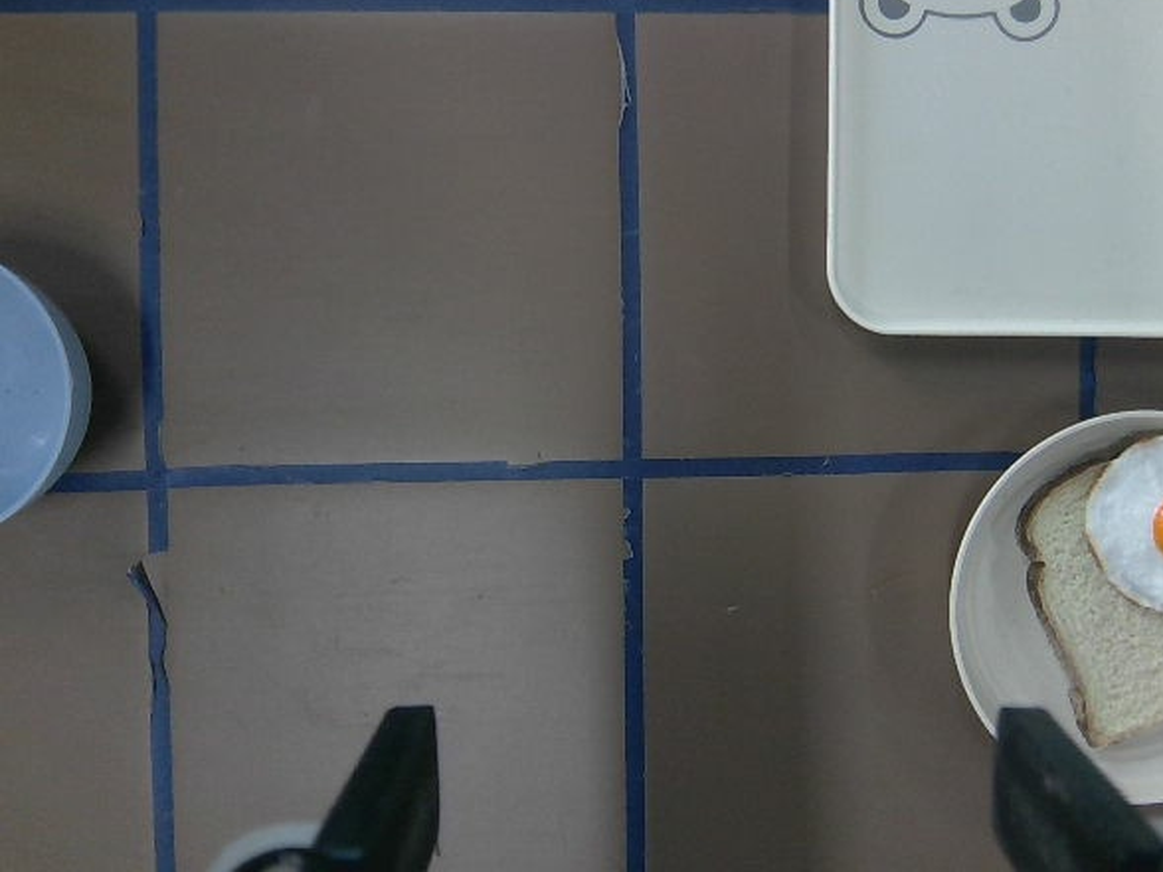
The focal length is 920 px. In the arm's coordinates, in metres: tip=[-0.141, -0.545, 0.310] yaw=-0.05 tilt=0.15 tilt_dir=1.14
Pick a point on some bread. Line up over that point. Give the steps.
Bread: pixel (1140, 665)
Spot straight below the gripper: (635, 528)
Offset right in the image ≈ 0.255 m
Offset up in the image ≈ -0.075 m
Image right, in the arm's axes = (cos(yaw), sin(yaw)) = (cos(-0.05), sin(-0.05)) = (0.999, -0.050)
Image up, in the arm's axes = (-sin(yaw), cos(yaw)) = (0.050, 0.999)
Move = offset right * image right + offset up * image up = 0.255 * (0.999, -0.050) + (-0.075) * (0.050, 0.999) = (0.251, -0.088) m
New position = tip + move = (-0.141, -0.545) + (0.251, -0.088) = (0.110, -0.633) m
Length of the move = sqrt(0.251^2 + (-0.088)^2) = 0.266 m
Lined up before moving (within 0.02 m)? 0.266 >= 0.02, so no
